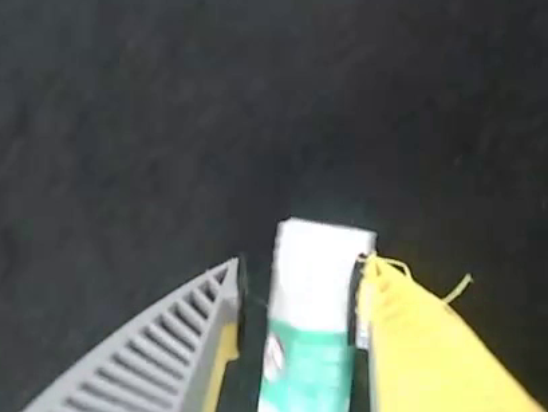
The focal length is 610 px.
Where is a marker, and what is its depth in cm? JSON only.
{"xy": [307, 383], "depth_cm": 12.7}
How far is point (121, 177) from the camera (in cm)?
15.5
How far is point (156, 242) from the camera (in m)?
0.157
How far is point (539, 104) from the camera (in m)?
0.159
